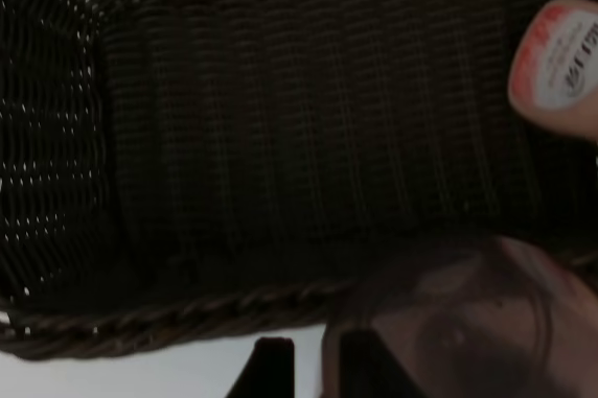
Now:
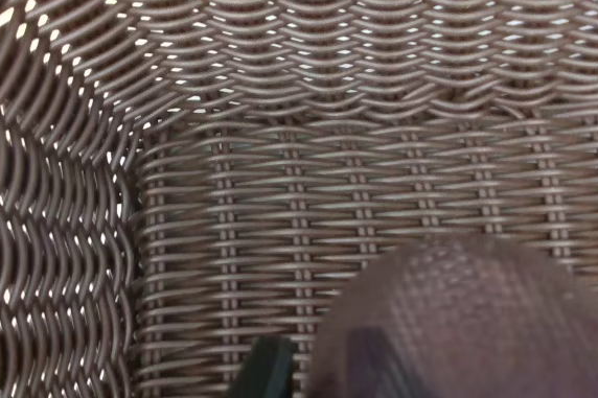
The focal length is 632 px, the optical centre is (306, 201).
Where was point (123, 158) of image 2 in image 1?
[88, 36]
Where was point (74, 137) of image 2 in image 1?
[53, 17]
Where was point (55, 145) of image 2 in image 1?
[42, 22]
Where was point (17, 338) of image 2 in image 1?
[35, 134]
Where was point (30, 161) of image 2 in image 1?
[28, 28]
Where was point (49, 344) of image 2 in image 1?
[55, 144]
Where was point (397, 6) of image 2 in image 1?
out of view
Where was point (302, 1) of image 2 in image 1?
out of view
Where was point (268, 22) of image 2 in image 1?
out of view
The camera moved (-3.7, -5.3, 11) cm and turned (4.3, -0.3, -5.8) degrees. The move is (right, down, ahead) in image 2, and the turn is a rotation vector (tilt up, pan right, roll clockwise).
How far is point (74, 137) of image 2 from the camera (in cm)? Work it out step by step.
Match in image 1: (53, 17)
Lens distortion: small
Corrected for the turn = (53, 17) rotated by (-4.3, 0.3, 5.8) degrees = (79, 44)
Parallax in y = 44 - 137 = -93 px
Pixels from centre = 44 - 201 = -157 px
Depth = (focal length * move down - pixels from centre * move ahead) / parallax = (632 * (-5.3) - (-157) * 11) / (-93) = (-3349.6 - (-1727)) / (-93) = -1622.6 / (-93) = 17.4 cm
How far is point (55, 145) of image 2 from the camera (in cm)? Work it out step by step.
Match in image 1: (42, 22)
Lens distortion: small
Corrected for the turn = (42, 22) rotated by (-4.3, 0.3, 5.8) degrees = (68, 48)
Parallax in y = 48 - 145 = -97 px
Pixels from centre = 48 - 201 = -153 px
Depth = (focal length * move down - pixels from centre * move ahead) / parallax = (632 * (-5.3) - (-153) * 11) / (-97) = (-3349.6 - (-1683)) / (-97) = -1666.6 / (-97) = 17.2 cm
